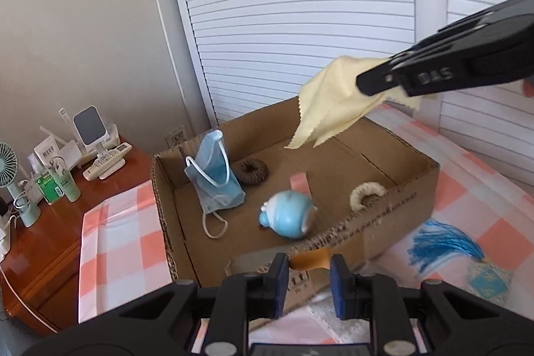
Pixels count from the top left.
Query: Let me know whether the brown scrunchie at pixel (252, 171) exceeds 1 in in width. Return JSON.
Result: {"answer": true}
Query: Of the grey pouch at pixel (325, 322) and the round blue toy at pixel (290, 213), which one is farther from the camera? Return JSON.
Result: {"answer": "round blue toy"}
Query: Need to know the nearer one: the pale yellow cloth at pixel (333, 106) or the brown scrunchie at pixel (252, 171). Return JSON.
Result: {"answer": "pale yellow cloth"}
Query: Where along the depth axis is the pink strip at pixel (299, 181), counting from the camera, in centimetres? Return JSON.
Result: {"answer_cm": 35.9}
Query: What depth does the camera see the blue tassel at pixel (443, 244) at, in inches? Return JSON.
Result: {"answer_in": 11.3}
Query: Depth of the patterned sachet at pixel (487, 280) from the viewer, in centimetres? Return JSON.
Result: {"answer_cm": 23.2}
